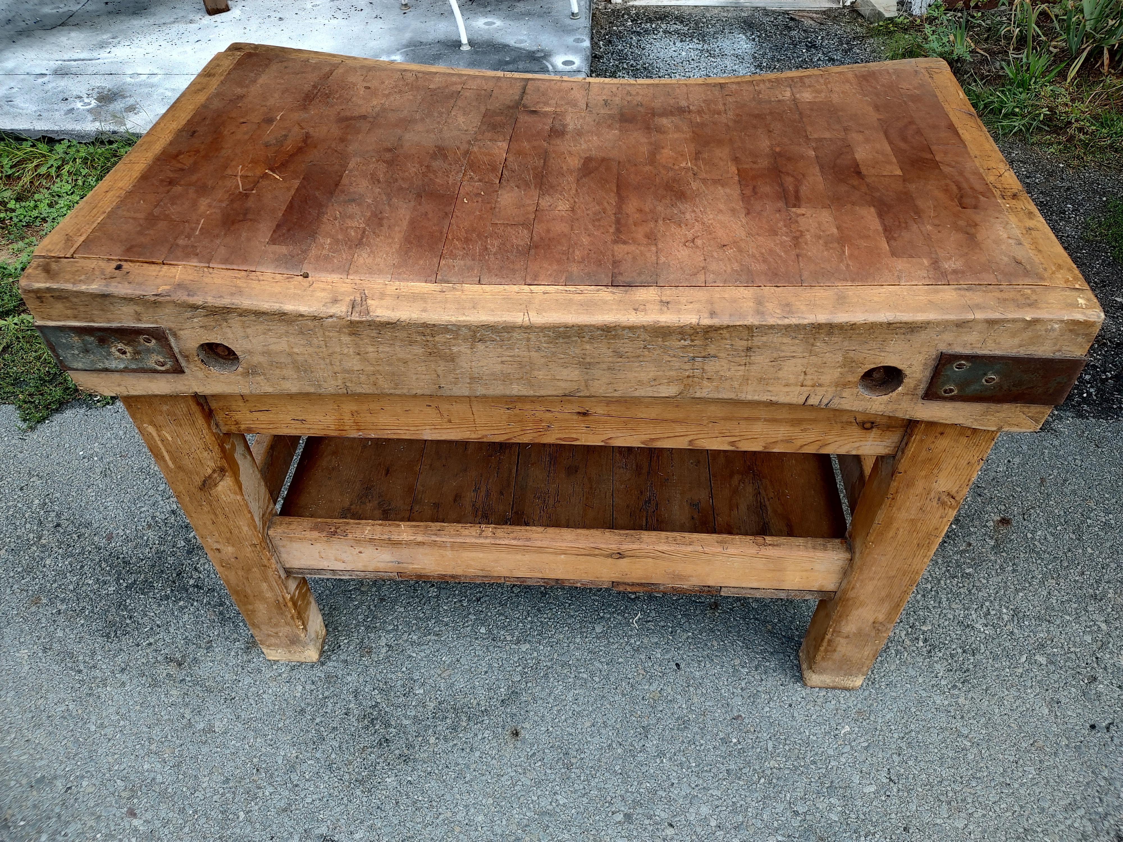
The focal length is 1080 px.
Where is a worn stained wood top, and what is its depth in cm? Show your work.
Position in the image: (574, 179)
Edge pixels: (47, 242), (1022, 194)
Size in the image = √((1022 - 47)² + (242 - 194)²) = 976 px
Actual size ≈ 123.2 cm
Depth = focal length · actual size / size in the image = 1080 · 123.2 / 976 = 136.3 cm
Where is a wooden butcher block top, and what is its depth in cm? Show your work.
Position in the image: (571, 240)
Edge pixels: (52, 233), (1066, 256)
Size in the image = √((1066 - 52)² + (256 - 233)²) = 1014 px
Actual size ≈ 118.3 cm
Depth = focal length · actual size / size in the image = 1080 · 118.3 / 1014 = 126.0 cm
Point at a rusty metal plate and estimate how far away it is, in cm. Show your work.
Position in the image: (1003, 379)
Edge pixels: (929, 381), (1079, 375)
Size in the image = √((1079 - 929)² + (381 - 375)²) = 150 px
Actual size ≈ 16.6 cm
Depth = focal length · actual size / size in the image = 1080 · 16.6 / 150 = 119.5 cm
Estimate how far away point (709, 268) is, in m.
1.23
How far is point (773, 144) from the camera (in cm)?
144.7
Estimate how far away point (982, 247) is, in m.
1.23
